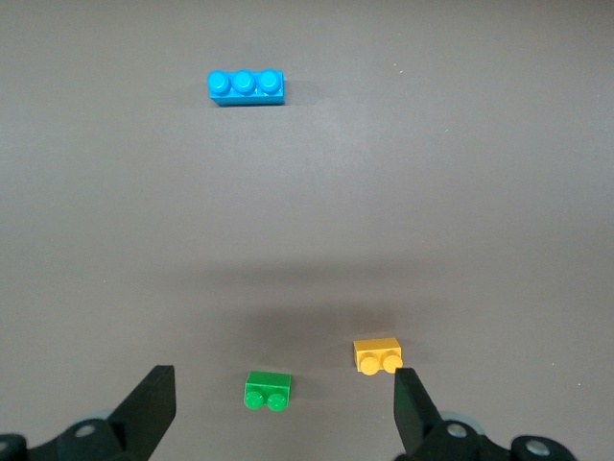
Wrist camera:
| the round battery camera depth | No round battery in view |
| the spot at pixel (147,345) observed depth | 551 millimeters |
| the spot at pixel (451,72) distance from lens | 503 millimeters |
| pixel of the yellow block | (376,356) |
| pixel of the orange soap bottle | No orange soap bottle in this image |
